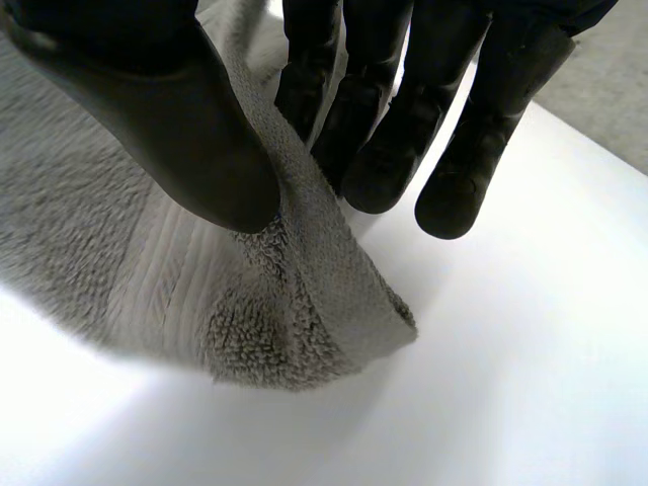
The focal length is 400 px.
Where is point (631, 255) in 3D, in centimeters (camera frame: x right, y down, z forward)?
(30.7, 1.6, 38.9)

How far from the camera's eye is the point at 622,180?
0.46 m

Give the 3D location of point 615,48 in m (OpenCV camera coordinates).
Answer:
(0.336, -0.219, 0.451)

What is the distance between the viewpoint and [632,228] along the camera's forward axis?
1.351 ft

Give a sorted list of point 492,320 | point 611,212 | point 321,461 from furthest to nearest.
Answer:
1. point 611,212
2. point 492,320
3. point 321,461

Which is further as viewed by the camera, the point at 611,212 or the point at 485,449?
the point at 611,212

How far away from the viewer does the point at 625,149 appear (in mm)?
483

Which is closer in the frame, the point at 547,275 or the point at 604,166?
the point at 547,275

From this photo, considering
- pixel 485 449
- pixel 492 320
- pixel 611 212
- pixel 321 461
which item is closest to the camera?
pixel 321 461

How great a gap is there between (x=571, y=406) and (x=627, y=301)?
133 millimetres

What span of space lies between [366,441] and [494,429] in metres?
0.10

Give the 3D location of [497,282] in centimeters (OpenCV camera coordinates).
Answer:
(14.5, 3.5, 32.4)

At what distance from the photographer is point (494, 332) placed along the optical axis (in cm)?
29.9

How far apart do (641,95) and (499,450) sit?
0.44 m

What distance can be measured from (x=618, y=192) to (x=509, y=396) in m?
0.30

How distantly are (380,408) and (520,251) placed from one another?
20.3cm

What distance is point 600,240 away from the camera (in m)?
0.39

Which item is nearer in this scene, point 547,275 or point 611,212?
point 547,275

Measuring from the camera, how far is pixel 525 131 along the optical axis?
456mm

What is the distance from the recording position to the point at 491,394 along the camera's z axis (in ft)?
0.89

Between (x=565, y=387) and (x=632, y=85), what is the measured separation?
37.3 centimetres

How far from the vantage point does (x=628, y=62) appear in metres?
0.45

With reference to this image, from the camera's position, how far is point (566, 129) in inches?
19.05
